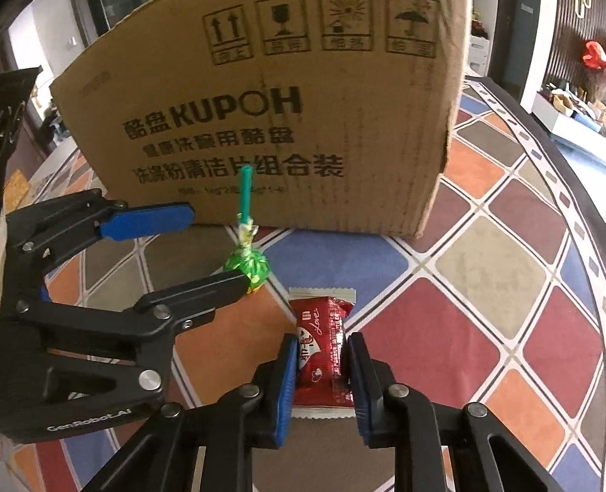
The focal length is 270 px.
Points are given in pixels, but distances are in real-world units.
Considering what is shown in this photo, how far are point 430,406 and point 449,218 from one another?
0.14 m

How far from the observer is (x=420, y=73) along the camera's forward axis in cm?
7.2

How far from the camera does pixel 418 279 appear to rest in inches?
5.48

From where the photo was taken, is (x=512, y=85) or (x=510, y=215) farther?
(x=512, y=85)

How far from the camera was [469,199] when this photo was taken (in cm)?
16.9

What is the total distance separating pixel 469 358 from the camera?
0.11 metres

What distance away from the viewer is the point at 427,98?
79 mm

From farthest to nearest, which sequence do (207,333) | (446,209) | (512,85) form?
(512,85)
(446,209)
(207,333)

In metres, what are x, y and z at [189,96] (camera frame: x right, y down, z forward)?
(-0.051, -0.068, 0.097)

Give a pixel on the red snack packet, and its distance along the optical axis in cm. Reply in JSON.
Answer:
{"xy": [323, 351], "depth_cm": 10.2}

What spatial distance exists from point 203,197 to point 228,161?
0.130ft

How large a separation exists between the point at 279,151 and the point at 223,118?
0.03 meters

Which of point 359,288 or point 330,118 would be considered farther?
point 359,288

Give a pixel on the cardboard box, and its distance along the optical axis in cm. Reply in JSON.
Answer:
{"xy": [276, 116], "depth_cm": 10.2}

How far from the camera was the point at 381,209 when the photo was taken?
13.5 cm

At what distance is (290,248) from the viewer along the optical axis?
16.5 centimetres

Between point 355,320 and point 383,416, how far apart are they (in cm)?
7.0

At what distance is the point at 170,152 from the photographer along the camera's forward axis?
0.420 feet

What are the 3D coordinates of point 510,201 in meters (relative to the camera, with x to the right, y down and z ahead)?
(0.166, -0.041, 0.163)
